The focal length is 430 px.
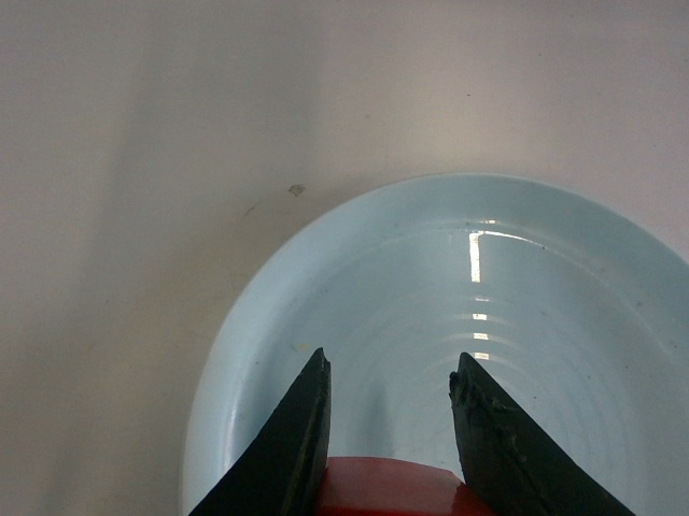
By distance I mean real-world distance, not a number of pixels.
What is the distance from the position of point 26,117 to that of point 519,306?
215 millimetres

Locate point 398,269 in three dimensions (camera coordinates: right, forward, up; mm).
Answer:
(18, 157, -1)

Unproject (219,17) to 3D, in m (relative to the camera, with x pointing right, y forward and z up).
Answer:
(-0.061, 0.200, 0.117)

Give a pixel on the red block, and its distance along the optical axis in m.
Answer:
(389, 490), 0.074 m

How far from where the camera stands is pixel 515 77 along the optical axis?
0.191 m

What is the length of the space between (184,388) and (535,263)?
0.436 ft

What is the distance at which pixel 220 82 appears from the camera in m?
0.188

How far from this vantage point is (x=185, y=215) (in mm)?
168

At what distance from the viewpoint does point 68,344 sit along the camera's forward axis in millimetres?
152

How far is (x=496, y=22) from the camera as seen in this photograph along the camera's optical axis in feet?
0.659

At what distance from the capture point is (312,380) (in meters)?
0.084

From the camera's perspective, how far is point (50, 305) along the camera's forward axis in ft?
0.512

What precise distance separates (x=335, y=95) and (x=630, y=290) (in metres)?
0.140

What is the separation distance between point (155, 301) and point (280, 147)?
0.078 metres

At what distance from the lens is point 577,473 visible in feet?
0.214

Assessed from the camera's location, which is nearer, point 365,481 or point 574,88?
point 365,481

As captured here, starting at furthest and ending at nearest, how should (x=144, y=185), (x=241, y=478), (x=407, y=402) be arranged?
(x=144, y=185), (x=407, y=402), (x=241, y=478)

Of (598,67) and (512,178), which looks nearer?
(512,178)
